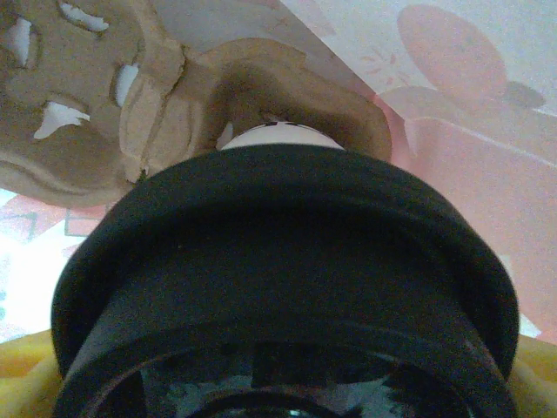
> Which side of the carrier, right or left in the camera view, faces away from the takeout coffee?
left
> To line up the gripper with the carrier, which way, right or left, should the carrier be moved in the camera's view?
right
